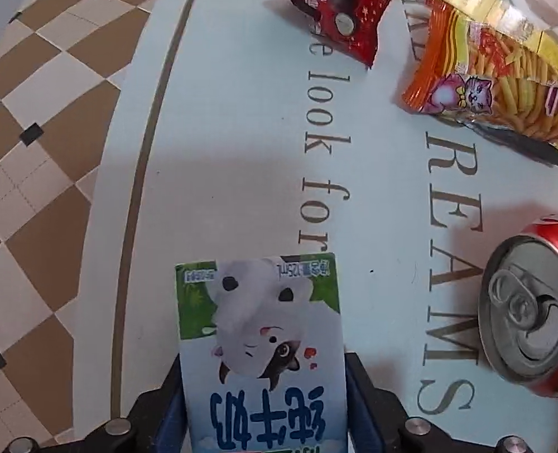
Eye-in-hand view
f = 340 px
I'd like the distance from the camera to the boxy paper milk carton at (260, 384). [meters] The depth is 0.087 m.
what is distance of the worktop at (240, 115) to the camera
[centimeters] Roughly 14.6 cm from the viewpoint.
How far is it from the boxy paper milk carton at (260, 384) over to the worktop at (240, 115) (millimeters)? Straight line: 111 mm.
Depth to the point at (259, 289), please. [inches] Around 3.7 in.
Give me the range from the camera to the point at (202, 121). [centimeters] Roughly 14.6 cm.
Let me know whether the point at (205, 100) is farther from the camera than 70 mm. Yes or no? yes
